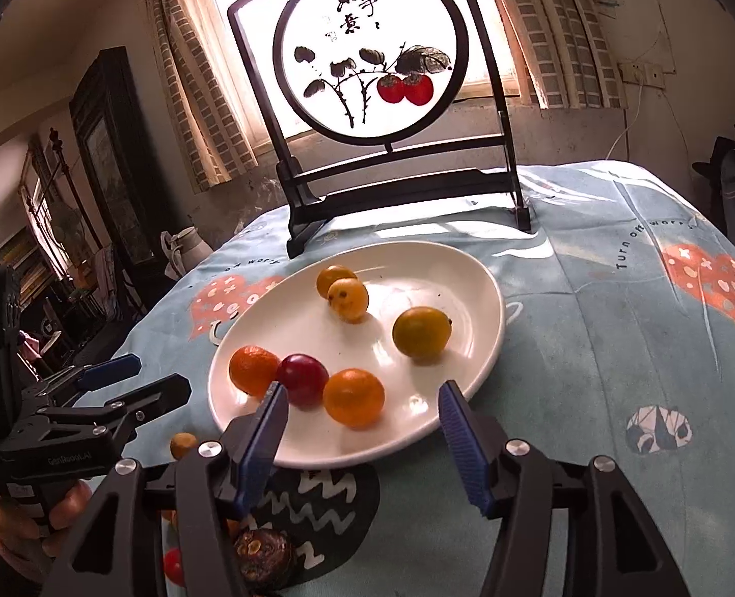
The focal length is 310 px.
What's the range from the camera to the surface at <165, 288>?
approximately 1460 mm
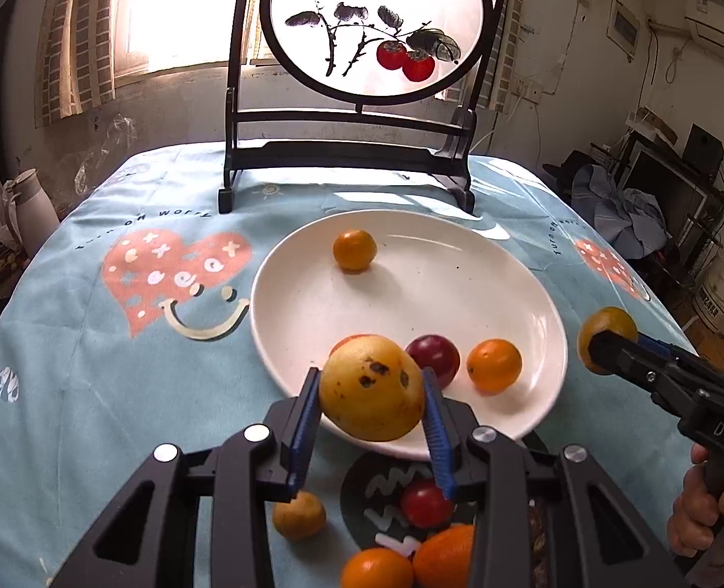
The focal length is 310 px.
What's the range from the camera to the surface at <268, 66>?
approximately 750 mm
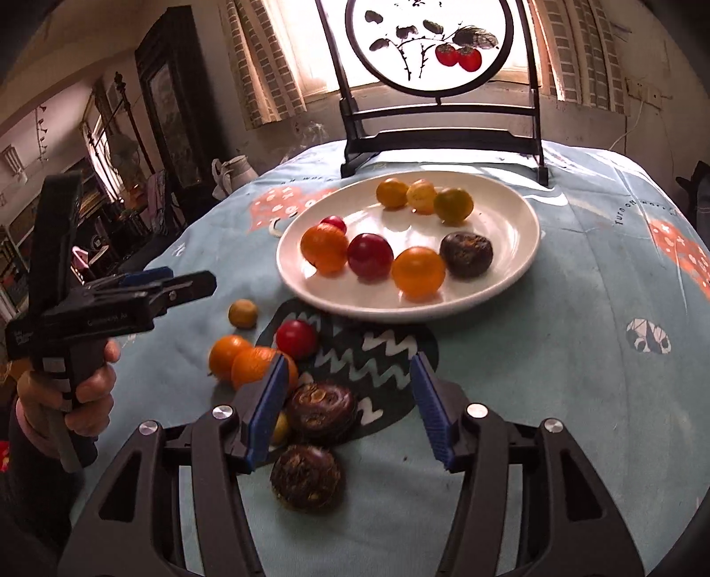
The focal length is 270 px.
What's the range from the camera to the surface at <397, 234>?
approximately 281 mm
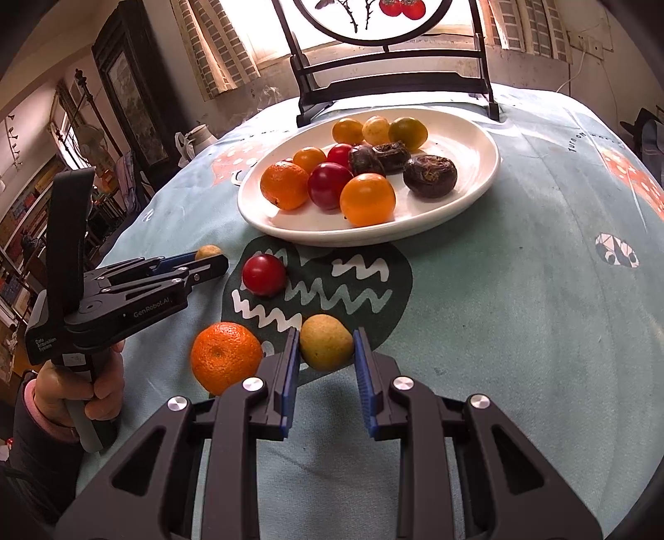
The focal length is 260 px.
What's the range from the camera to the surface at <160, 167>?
approximately 1346 mm
